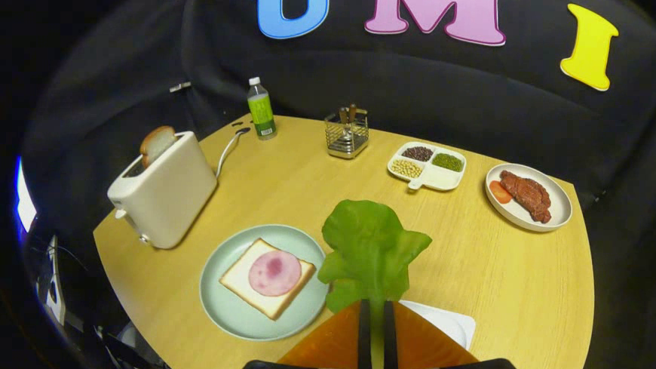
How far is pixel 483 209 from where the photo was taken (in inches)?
15.03

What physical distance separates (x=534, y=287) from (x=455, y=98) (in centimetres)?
52.8

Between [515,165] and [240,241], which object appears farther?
[515,165]

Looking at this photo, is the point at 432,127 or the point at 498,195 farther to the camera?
the point at 432,127

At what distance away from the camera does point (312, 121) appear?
0.789 metres

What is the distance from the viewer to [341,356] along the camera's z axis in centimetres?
7.8

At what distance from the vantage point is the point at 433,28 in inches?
17.30

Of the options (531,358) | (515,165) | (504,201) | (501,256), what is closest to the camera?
(531,358)

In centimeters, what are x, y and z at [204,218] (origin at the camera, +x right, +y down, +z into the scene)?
(-26.0, 7.1, 46.5)

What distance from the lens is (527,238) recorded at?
309mm

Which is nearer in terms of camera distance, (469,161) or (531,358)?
(531,358)

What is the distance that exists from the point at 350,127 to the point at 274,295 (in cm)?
40.1

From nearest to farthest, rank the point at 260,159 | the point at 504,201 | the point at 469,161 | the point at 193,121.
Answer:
the point at 504,201
the point at 469,161
the point at 260,159
the point at 193,121

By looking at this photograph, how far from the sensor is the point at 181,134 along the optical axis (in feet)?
1.457

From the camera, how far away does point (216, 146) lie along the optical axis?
73.6 cm

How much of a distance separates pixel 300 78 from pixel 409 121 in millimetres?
390

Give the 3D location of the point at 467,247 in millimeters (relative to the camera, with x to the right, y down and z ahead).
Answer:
(211, 110, 325)

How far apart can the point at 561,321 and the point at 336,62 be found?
33.23 inches

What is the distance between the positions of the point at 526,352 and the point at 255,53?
1.117 m

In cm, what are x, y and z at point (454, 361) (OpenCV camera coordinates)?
(4.5, 7.9, 6.2)

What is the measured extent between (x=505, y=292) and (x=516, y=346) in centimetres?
9.7

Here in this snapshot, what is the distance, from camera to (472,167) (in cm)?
48.5

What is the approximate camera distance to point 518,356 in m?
0.160
